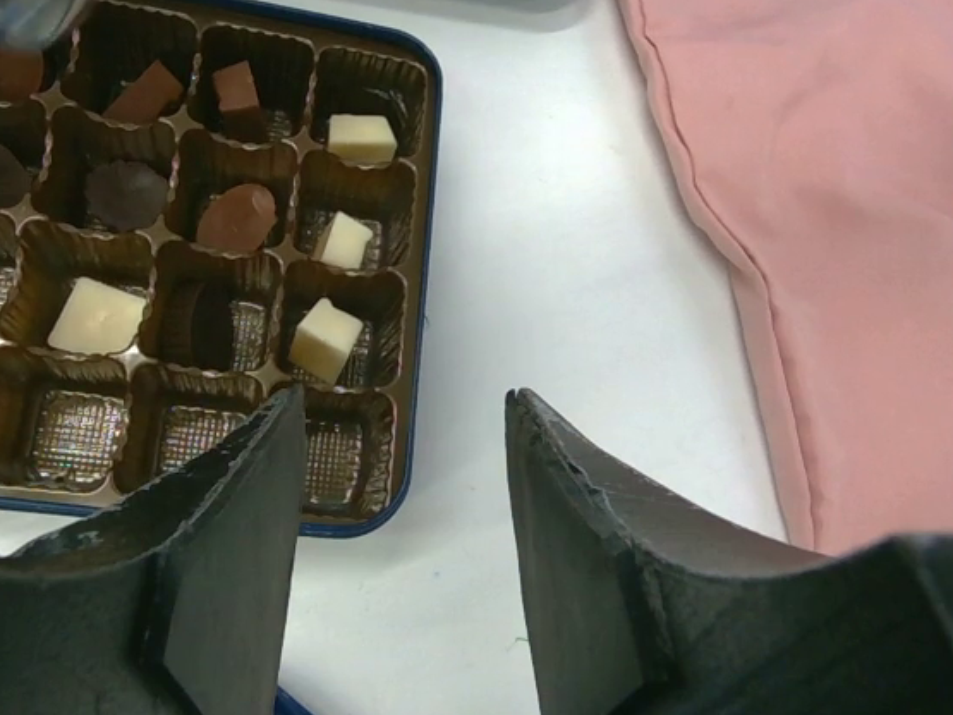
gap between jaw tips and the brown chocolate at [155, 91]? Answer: 197 mm
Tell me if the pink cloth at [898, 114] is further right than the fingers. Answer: yes
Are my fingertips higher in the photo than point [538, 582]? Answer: yes
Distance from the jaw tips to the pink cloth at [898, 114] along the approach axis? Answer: 217 mm
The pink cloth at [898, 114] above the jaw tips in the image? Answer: yes
